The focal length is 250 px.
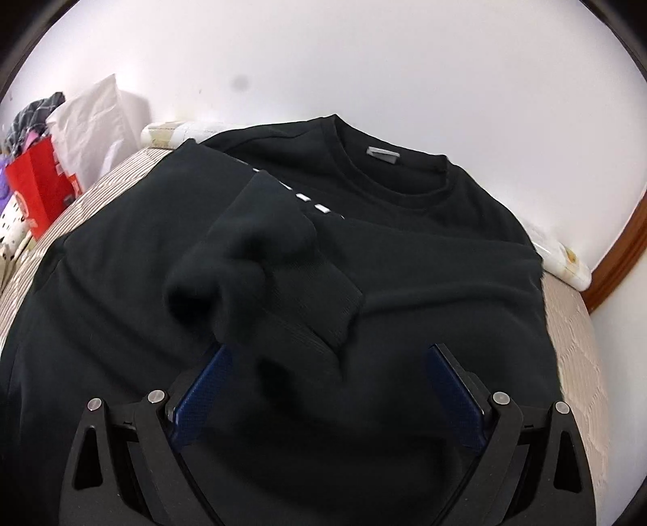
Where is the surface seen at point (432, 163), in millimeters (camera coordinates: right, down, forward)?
(132, -137, 279)

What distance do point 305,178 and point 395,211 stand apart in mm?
111

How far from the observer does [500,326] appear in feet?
0.56

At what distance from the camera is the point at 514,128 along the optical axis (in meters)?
0.23

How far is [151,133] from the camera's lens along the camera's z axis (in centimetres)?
30.4

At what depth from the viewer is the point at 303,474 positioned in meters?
0.10

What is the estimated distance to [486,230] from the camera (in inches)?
10.87

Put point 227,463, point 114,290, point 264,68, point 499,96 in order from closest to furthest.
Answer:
point 227,463 → point 114,290 → point 499,96 → point 264,68

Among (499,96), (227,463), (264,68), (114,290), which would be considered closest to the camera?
(227,463)

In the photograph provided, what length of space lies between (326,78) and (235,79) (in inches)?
5.49

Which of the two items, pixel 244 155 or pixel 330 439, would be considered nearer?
pixel 330 439

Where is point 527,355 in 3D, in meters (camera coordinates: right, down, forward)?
(0.171, 0.071, 0.156)

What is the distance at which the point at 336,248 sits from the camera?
0.20m

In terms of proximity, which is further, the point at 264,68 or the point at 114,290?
the point at 264,68

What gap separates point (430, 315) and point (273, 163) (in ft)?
0.79

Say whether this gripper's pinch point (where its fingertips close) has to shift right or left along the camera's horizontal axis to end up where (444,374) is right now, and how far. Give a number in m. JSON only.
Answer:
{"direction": "right", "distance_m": 0.046}

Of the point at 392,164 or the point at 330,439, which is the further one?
the point at 392,164

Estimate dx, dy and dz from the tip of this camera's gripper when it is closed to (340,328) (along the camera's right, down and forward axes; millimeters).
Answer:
(7, -2, 26)

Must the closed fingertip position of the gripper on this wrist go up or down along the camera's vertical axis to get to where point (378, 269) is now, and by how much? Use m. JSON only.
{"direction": "up", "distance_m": 0.039}

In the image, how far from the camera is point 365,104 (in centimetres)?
27.6

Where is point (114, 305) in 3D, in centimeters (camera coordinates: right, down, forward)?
(-16.1, 2.5, 13.8)

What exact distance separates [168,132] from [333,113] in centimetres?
26.7

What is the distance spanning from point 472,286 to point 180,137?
433 mm

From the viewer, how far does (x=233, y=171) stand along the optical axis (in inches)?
10.05

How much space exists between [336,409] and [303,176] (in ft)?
0.81

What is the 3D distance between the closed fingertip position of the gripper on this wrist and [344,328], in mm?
29

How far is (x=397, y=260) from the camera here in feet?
0.66
